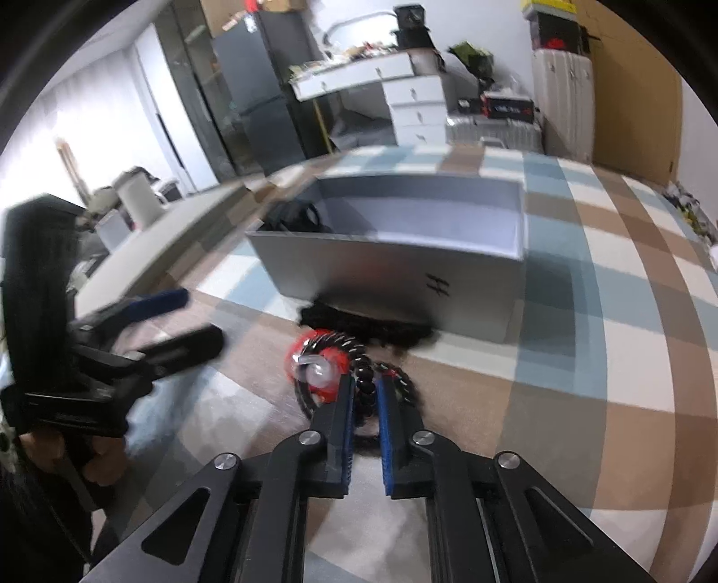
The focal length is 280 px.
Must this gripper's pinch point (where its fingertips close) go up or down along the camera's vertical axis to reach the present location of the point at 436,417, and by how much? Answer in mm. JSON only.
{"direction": "down", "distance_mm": 20}

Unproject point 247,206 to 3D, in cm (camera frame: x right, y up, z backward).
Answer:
(-19.2, 17.0, -39.4)

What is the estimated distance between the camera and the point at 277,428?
0.150m

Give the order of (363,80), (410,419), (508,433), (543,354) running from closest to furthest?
(410,419) < (508,433) < (543,354) < (363,80)

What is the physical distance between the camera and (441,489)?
53 mm

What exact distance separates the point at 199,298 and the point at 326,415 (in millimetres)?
248

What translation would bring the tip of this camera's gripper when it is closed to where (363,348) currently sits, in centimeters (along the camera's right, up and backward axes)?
(-0.3, 1.8, -0.7)

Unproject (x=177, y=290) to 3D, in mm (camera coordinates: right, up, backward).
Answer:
(-160, 18, -193)

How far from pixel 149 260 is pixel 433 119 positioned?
1.572 metres

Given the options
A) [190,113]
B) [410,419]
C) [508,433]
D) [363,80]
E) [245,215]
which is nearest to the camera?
[410,419]

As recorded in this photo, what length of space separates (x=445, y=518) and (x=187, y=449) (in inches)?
7.28

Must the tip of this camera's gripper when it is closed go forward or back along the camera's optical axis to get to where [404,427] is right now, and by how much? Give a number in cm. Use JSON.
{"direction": "back", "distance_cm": 4.8}

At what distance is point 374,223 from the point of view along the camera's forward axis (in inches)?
9.94

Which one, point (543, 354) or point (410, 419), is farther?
point (543, 354)

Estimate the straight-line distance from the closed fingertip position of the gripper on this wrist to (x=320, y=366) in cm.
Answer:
2.5

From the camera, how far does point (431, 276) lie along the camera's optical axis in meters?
0.141

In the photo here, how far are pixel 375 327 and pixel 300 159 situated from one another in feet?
6.816

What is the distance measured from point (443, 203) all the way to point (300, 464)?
0.206m

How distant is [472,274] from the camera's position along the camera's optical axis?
12.8cm

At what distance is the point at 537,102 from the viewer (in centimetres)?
91.9

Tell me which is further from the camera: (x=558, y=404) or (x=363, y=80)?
(x=363, y=80)

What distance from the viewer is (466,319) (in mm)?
153

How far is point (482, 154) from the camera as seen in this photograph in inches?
14.91

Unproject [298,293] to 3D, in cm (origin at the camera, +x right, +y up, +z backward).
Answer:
(-5.5, 1.5, -21.9)

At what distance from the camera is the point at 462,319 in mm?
155

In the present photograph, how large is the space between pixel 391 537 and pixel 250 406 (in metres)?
0.119
